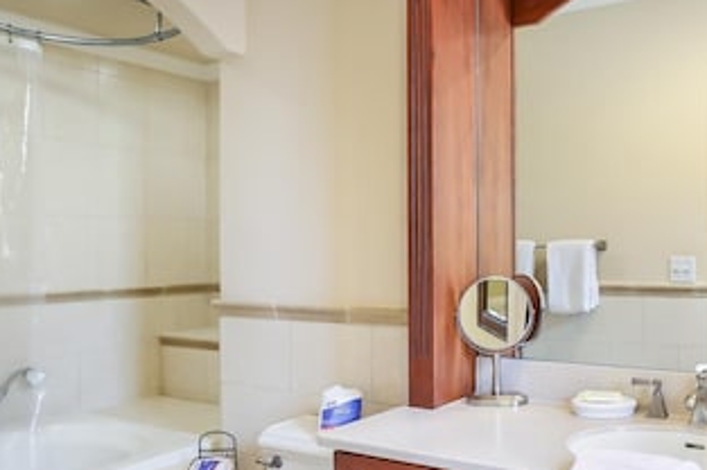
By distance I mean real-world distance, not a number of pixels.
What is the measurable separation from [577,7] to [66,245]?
2624 millimetres

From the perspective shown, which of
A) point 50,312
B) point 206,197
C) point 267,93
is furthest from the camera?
point 206,197

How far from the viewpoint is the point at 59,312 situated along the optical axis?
3447 mm

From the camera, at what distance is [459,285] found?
73.3 inches

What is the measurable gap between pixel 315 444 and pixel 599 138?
45.8 inches

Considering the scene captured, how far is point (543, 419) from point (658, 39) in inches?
40.1

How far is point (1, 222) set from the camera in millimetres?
2900

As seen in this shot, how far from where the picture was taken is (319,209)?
2253 millimetres

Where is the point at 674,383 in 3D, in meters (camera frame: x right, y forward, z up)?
(0.78, 1.56, -0.37)

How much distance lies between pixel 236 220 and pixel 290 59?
0.58 meters

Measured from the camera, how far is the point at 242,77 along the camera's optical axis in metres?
2.47

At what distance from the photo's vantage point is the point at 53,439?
3236mm

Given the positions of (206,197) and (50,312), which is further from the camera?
(206,197)

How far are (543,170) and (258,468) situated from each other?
4.70ft

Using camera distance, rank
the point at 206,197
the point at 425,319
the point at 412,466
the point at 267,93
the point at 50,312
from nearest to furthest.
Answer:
the point at 412,466
the point at 425,319
the point at 267,93
the point at 50,312
the point at 206,197

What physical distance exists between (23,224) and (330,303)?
1.39 meters

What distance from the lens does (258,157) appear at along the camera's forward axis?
7.94 ft

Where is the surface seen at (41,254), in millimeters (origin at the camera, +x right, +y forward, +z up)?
(-1260, 3210, -79)

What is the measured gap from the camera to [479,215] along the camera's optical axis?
6.26 ft

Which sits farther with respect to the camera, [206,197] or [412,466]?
[206,197]

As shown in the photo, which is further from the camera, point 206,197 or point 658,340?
point 206,197

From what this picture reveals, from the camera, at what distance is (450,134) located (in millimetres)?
1840

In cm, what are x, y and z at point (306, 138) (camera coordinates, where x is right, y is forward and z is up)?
(-14, 228, 31)
